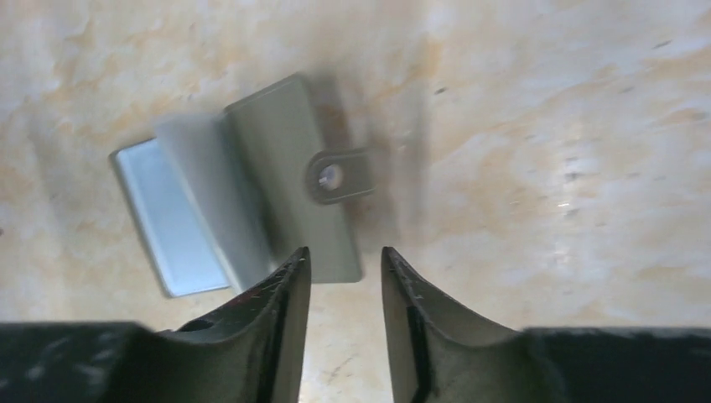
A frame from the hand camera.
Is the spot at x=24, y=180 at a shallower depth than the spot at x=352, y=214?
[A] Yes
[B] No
B

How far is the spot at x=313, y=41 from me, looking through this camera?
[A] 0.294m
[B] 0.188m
B

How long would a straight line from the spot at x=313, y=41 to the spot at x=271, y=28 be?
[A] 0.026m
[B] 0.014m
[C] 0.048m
A

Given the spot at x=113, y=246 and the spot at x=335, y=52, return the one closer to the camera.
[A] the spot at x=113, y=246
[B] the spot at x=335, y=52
B

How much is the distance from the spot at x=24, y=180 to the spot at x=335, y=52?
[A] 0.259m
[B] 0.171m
A

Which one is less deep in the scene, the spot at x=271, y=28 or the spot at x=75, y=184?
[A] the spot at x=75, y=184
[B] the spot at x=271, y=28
B

